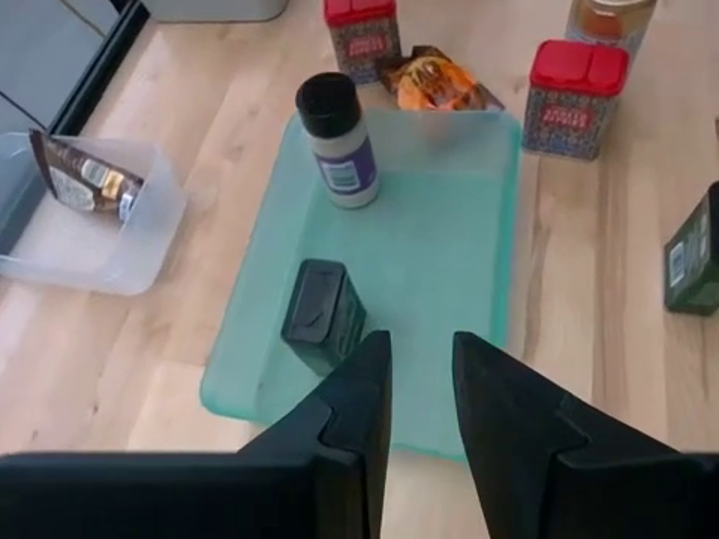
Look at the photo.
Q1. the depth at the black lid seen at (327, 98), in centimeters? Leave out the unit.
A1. 33.7

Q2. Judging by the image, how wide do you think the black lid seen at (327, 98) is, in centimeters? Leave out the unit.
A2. 4.1

